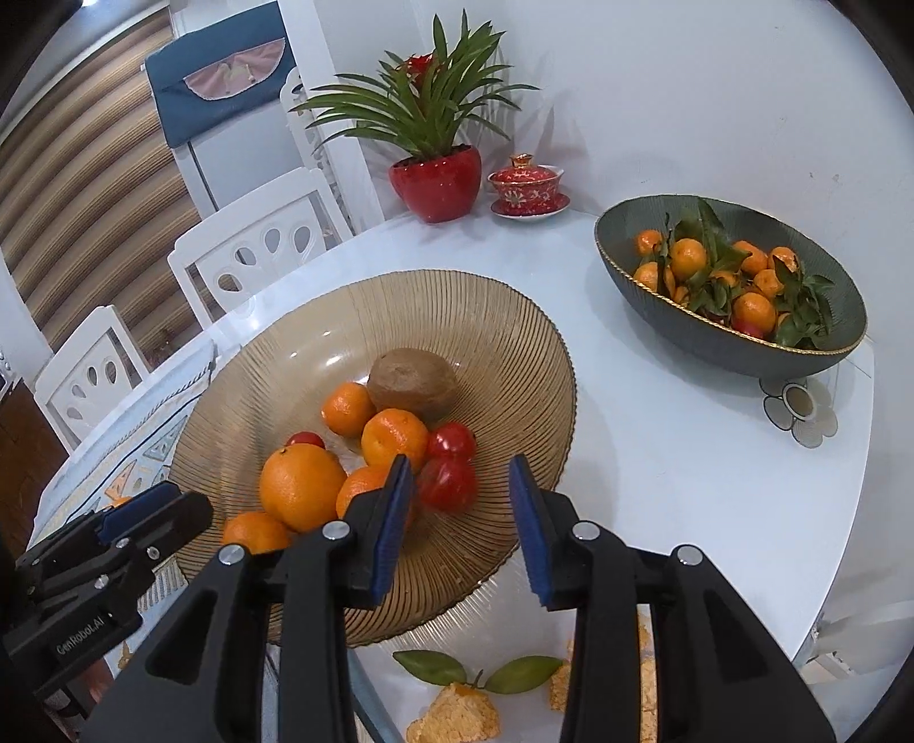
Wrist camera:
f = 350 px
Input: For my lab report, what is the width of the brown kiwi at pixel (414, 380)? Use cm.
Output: Somewhere near 4.2 centimetres.
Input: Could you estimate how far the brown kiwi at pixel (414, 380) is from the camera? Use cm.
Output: Its depth is about 22.6 centimetres.
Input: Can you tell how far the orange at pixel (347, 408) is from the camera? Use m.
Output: About 0.242 metres from the camera.
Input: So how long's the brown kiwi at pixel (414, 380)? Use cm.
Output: Roughly 6.1 centimetres at its longest.
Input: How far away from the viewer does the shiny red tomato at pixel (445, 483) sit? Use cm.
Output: The camera is 18.3 centimetres from the shiny red tomato at pixel (445, 483).
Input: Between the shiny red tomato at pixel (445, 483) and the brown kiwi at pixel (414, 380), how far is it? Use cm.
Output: Just about 7.3 centimetres.
